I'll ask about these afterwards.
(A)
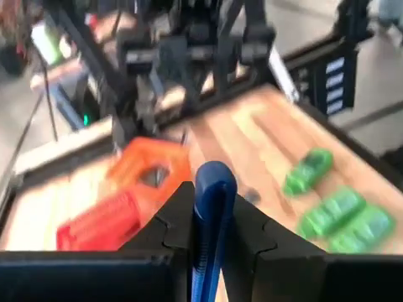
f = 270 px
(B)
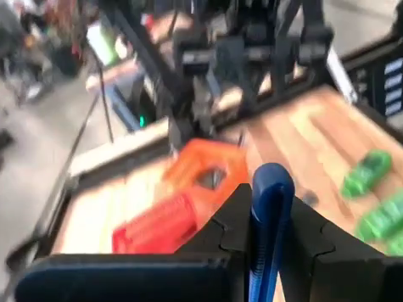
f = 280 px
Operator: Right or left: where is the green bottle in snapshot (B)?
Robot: Right.
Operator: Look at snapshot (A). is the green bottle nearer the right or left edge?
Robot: Right.
